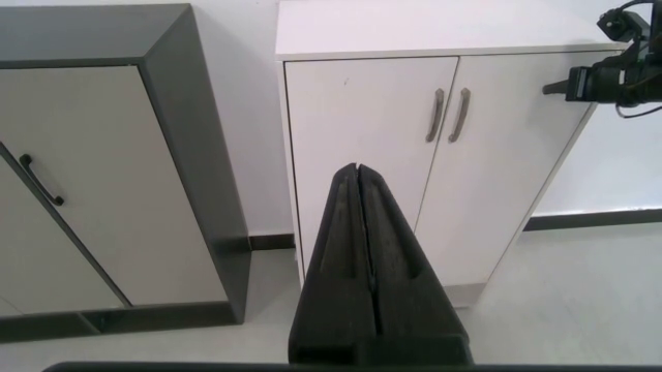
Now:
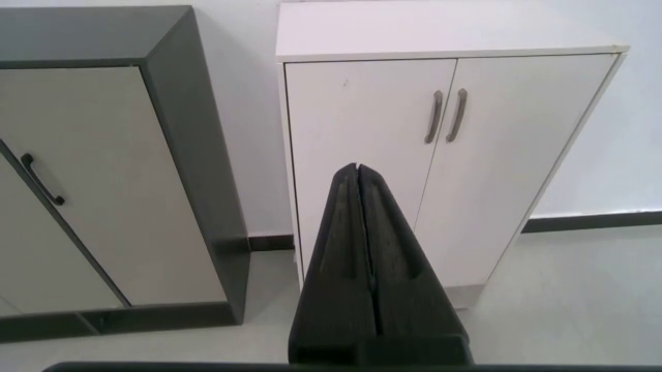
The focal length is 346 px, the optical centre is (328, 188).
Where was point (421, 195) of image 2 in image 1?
[422, 194]
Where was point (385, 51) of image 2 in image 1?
[385, 49]
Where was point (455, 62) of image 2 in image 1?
[457, 60]
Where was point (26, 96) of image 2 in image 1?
[24, 96]
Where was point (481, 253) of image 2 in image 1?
[482, 252]
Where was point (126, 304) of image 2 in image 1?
[127, 304]
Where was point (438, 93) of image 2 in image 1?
[439, 91]
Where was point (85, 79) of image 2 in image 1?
[83, 79]
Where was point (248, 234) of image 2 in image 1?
[249, 233]
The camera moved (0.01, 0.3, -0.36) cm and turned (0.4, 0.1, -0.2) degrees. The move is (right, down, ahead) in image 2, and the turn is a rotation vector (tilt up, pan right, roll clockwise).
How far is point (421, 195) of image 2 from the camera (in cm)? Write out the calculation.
Same point in image 1: (422, 194)
Lens distortion: small
Without the rotation = (422, 194) rotated by (-0.4, -0.1, 0.2) degrees = (421, 197)
Disparity in y = 197 − 195 = 2 px, too small to triangulate
Depth by eye ≈ 67.6 cm
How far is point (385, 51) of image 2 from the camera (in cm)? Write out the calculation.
Same point in image 1: (385, 49)
Lens distortion: small
Without the rotation = (385, 49) rotated by (-0.4, -0.1, 0.2) degrees = (385, 52)
Disparity in y = 52 − 51 = 1 px, too small to triangulate
Depth by eye ≈ 47.2 cm
